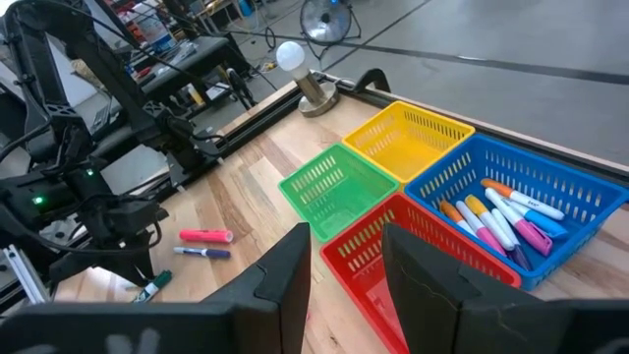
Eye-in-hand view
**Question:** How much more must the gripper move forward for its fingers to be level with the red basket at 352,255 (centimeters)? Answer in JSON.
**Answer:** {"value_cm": 20.9}

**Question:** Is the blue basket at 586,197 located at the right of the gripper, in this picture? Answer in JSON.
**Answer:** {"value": true}

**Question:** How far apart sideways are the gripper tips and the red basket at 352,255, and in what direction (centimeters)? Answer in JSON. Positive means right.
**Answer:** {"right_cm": 3.0}

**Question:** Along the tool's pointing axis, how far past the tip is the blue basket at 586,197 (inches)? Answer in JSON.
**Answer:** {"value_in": 6.5}

